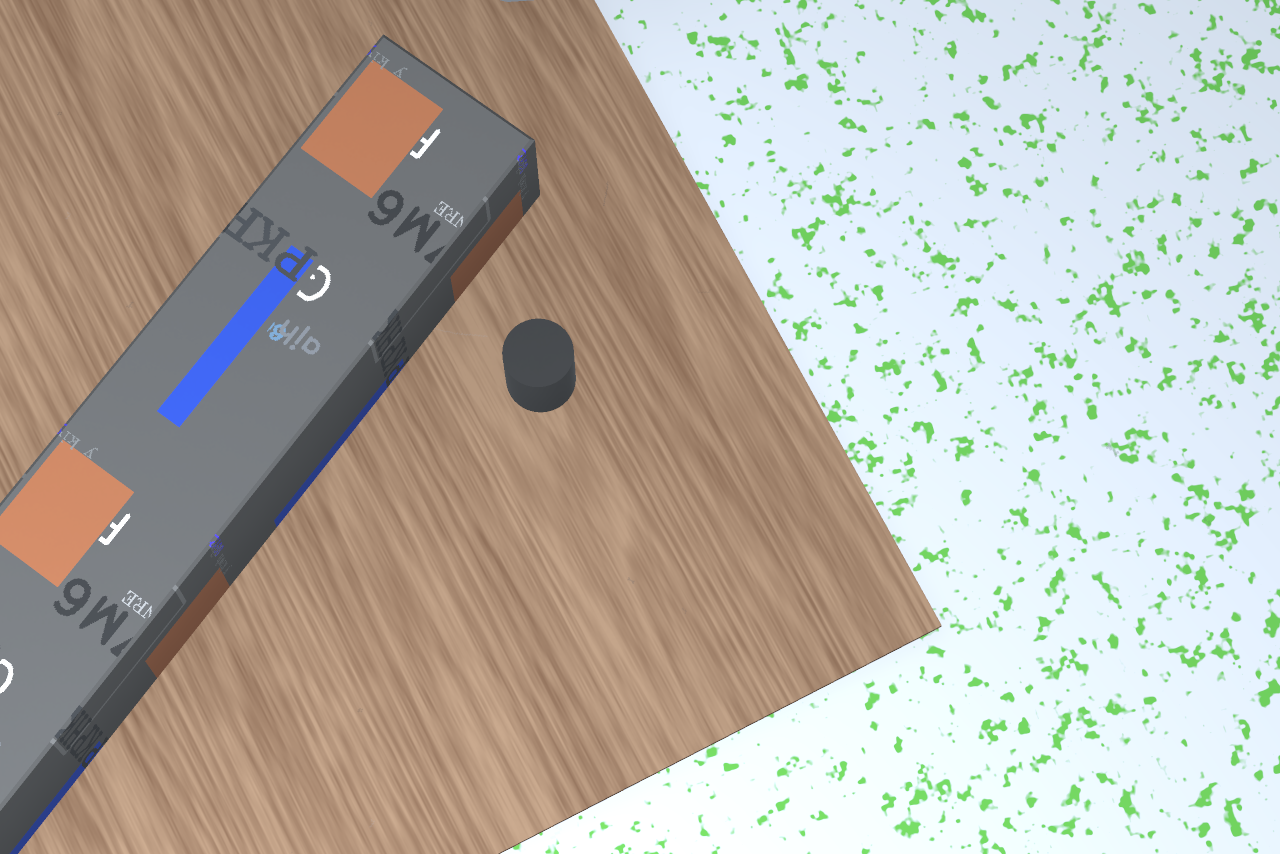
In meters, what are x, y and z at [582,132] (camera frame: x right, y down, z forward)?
(-0.014, -0.072, 0.822)

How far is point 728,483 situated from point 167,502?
133 mm

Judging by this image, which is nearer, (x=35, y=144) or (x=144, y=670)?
(x=144, y=670)

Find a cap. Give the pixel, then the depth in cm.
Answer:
[539, 365], 78.4 cm

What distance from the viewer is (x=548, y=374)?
30.84 inches

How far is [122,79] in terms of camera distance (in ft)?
2.71

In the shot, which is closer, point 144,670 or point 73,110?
point 144,670

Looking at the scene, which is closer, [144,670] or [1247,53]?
[144,670]

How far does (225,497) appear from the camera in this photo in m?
0.76

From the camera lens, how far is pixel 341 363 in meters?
0.77

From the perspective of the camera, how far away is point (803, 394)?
80.4cm

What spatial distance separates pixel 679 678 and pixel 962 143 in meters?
0.15

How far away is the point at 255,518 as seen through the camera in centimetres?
77.3

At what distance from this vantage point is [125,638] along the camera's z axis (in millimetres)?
749

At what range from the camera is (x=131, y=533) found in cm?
75.5

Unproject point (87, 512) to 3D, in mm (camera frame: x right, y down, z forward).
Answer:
(-124, 19, 757)

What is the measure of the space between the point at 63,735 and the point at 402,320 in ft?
0.40

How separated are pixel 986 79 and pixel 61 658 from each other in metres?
0.27
